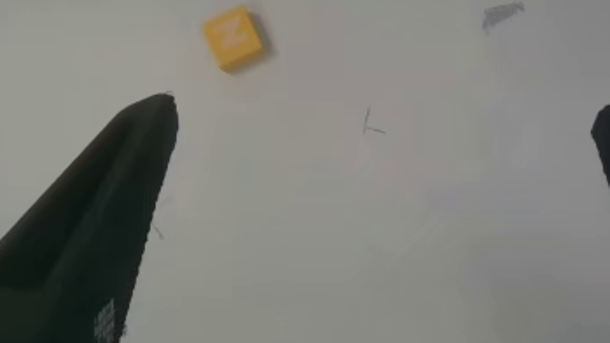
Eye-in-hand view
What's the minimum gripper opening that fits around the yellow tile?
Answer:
~2.9 cm.
